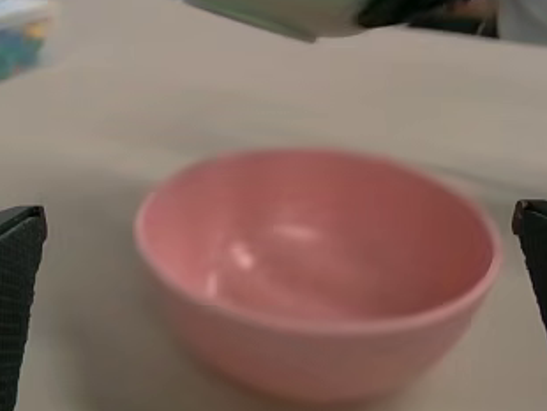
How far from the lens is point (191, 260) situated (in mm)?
307

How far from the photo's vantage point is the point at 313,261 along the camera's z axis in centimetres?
32.4

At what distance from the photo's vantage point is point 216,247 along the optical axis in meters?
0.323

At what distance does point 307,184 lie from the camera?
1.101ft

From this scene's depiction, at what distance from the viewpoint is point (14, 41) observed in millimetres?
588

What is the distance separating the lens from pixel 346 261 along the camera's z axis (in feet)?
1.050

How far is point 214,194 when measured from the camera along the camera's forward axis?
0.324 meters

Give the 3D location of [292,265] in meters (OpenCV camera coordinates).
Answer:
(0.008, 0.028, 0.325)

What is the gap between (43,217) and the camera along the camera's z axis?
101 millimetres

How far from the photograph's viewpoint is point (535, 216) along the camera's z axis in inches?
4.00

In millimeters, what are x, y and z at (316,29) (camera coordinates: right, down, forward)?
(17, -68, 269)

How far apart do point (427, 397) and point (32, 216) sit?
0.206 meters

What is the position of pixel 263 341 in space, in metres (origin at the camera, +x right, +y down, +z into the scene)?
(-0.003, 0.043, 0.225)
